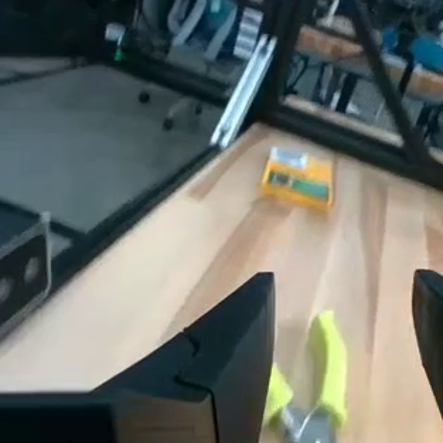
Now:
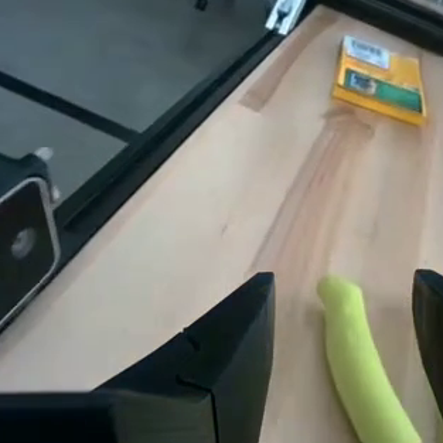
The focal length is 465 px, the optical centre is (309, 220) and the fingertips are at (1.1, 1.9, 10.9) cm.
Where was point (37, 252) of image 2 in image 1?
[38, 278]
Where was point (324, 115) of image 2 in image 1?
[251, 203]
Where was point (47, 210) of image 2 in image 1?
[48, 249]
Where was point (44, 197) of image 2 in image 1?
[47, 240]
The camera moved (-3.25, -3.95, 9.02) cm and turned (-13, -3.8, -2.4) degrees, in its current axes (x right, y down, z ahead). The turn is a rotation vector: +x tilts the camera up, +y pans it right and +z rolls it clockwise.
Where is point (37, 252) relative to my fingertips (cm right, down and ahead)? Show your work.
Same point in image 1: (38, 278)
Lens distortion: small
Without the rotation = (38, 278) rotated by (13, 3.8, 2.4) degrees = (78, 161)
Parallax in y = 161 - 252 = -91 px
Pixels from centre = 161 - 220 = -59 px
Depth = (focal length * move down - pixels from centre * move ahead) / parallax = (465 * (-3.95) - (-59) * 9.02) / (-91) = (-1836.75 - (-532.18)) / (-91) = -1304.57 / (-91) = 14.3 cm
Right of the camera = (x - centre x) * depth / focal length = (37 - 309) * 14.3 / 465 = -8.4 cm
Down from the camera = (y - centre y) * depth / focal length = (252 - 220) * 14.3 / 465 = 1.0 cm
Offset = (right, down, depth) - fingertips = (-8.4, 1.0, 14.3) - (1.1, 1.9, 10.9) = (-9.5, -0.9, 3.4) cm
If I closed now, would that point be between the fingertips? no
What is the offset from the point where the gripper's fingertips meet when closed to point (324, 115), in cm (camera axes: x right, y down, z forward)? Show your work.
Same point in image 1: (251, 203)
Lens distortion: small
Without the rotation = (251, 203) rotated by (13, 3.8, 2.4) degrees = (284, 93)
Parallax in x = 284 - 324 = -40 px
Pixels from centre = 284 - 309 = -25 px
Depth = (focal length * move right - pixels from centre * move ahead) / parallax = (465 * (-3.25) - (-25) * 9.02) / (-40) = (-1511.25 - (-225.5)) / (-40) = -1285.75 / (-40) = 32.1 cm
Right of the camera = (x - centre x) * depth / focal length = (324 - 309) * 32.1 / 465 = 1.0 cm
Down from the camera = (y - centre y) * depth / focal length = (115 - 220) * 32.1 / 465 = -7.2 cm
Offset = (right, down, depth) - fingertips = (1.0, -7.2, 32.1) - (1.1, 1.9, 10.9) = (-0.1, -9.1, 21.2) cm
If I closed now, would that point be between the fingertips? no
